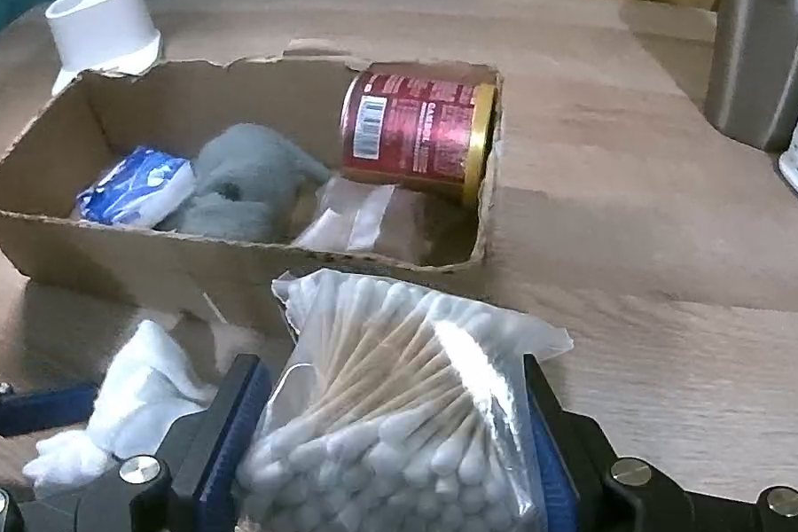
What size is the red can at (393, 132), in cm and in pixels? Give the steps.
True span ≈ 6.2 cm
Edges: (341, 125), (488, 146)
Span in the image = √((488 − 341)² + (146 − 125)²) = 148 px
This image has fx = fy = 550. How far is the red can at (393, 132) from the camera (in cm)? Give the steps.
Distance = focal length × true span / span in the image = 550 × 6.2 / 148 = 23.0 cm
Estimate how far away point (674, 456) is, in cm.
17.8
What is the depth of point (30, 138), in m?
0.268
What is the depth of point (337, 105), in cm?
28.1
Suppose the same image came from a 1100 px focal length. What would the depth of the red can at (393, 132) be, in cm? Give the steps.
Distance = focal length × true span / span in the image = 1100 × 6.2 / 148 = 46.1 cm
